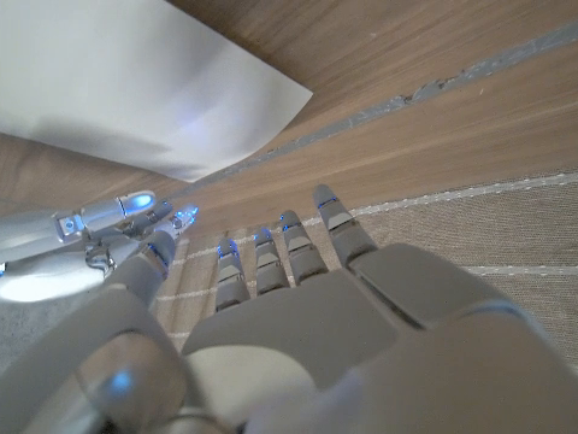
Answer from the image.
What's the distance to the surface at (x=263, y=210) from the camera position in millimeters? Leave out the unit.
545
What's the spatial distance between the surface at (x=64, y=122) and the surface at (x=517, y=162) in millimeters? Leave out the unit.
503
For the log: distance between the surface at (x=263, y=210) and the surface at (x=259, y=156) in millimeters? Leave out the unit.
228
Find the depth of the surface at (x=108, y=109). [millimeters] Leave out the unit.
222
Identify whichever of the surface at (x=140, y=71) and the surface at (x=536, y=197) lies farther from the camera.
surface at (x=536, y=197)
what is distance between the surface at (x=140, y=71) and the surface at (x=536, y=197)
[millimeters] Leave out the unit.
494
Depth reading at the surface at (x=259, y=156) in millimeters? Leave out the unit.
325
